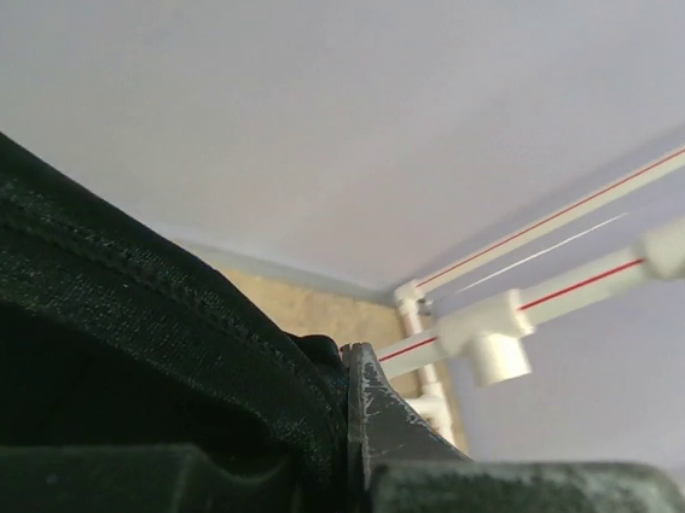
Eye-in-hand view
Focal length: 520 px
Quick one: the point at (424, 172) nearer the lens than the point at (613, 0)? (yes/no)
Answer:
No.
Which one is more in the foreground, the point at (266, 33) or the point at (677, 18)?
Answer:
point at (266, 33)
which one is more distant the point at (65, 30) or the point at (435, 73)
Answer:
point at (435, 73)
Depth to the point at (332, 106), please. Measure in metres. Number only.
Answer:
0.470
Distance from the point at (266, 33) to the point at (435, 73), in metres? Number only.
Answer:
0.156
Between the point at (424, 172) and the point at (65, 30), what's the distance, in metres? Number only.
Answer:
0.368
